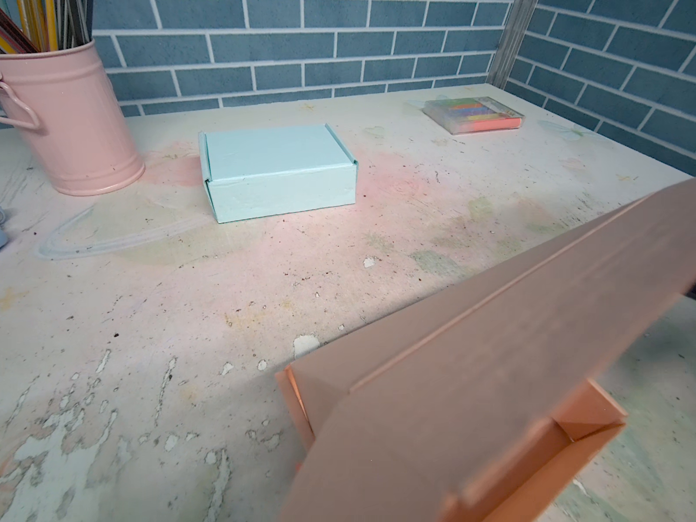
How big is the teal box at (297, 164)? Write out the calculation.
Physical span ≈ 15.2 cm
Edges: (203, 178), (353, 157)
Span in pixels = √((353 - 203)² + (178 - 157)²) = 151 px
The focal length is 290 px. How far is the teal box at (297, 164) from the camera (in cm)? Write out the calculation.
Distance = focal length · physical span / span in pixels = 290 · 15.2 / 151 = 29.2 cm
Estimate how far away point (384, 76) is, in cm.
61.8
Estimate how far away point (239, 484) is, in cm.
15.9
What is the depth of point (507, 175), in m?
0.41
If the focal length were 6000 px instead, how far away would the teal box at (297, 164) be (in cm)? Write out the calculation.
Distance = focal length · physical span / span in pixels = 6000 · 15.2 / 151 = 604.0 cm
